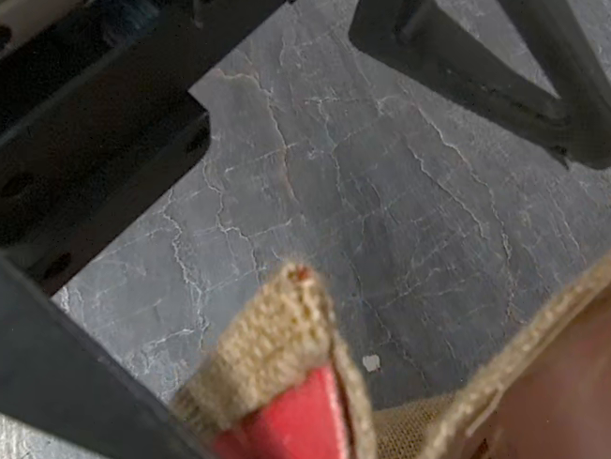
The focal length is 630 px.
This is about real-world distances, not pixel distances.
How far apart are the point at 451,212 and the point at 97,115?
26.5cm

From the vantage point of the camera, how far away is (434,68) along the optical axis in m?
0.165

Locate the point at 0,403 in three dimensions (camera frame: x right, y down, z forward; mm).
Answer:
(-40, 21, 88)

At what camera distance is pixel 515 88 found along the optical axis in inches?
6.15

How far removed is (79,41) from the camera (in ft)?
0.379

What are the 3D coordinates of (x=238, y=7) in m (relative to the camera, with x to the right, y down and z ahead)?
(-0.013, -0.042, 0.128)

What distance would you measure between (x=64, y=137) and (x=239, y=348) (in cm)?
4.9

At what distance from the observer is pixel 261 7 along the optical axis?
136 millimetres

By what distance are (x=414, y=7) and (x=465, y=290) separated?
0.687 ft

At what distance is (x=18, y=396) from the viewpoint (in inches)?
3.46

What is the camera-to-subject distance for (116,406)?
9.1cm

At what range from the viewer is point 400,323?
1.088 feet

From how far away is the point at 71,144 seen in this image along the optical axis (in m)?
0.122

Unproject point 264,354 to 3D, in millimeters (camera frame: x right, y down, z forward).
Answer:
(-6, 18, 100)

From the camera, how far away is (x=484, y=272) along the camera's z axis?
0.345 metres
